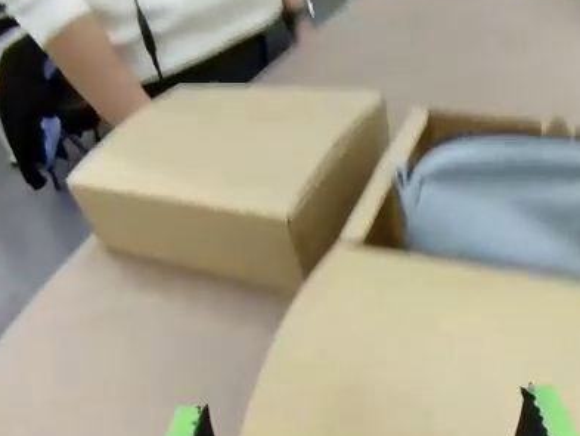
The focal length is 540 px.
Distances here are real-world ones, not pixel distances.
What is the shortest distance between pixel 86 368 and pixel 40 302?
117 millimetres

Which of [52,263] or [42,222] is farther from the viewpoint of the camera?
[42,222]

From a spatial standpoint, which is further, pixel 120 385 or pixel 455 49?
pixel 455 49

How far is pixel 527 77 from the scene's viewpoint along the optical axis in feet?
2.06

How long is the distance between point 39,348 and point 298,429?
0.30 metres

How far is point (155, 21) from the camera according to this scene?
0.72 meters

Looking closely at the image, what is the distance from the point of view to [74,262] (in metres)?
0.52

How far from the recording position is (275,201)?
0.37 m

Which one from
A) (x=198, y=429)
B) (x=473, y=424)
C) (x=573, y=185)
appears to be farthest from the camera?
(x=573, y=185)

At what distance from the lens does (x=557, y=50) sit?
2.230 ft

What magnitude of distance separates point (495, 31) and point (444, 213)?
1.822 feet

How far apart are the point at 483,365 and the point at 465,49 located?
601 millimetres

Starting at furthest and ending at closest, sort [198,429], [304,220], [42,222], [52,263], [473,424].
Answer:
[42,222], [52,263], [304,220], [473,424], [198,429]

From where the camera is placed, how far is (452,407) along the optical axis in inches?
8.72

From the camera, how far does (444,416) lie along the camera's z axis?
0.719 feet

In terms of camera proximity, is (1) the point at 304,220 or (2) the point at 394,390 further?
(1) the point at 304,220

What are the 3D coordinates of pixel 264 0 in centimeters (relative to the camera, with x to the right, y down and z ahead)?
(-4.5, -34.8, 81.4)

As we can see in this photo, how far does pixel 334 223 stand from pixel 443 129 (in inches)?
5.12

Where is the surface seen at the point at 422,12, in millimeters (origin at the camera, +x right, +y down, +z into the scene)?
(223, -362, 868)

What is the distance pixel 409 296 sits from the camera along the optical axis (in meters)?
0.28

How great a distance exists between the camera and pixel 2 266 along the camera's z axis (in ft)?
6.93

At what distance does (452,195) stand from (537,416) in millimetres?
238

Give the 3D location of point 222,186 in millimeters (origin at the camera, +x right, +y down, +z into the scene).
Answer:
(-50, -23, 394)
